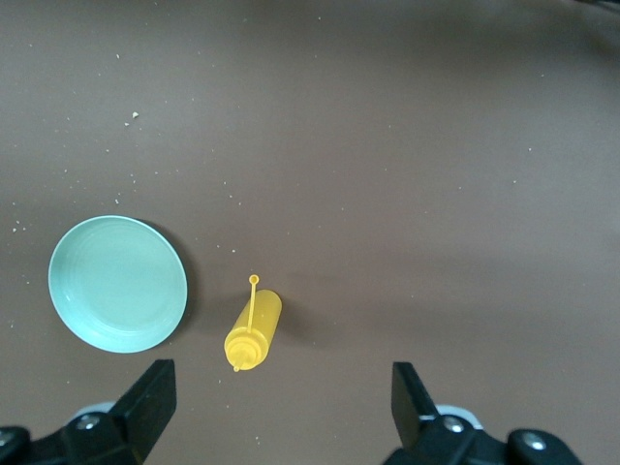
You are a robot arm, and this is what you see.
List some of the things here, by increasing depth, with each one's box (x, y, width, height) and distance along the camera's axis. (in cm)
yellow squeeze bottle: [224, 275, 58, 97]; 39.3 cm
light blue plate: [48, 216, 139, 137]; 53.9 cm

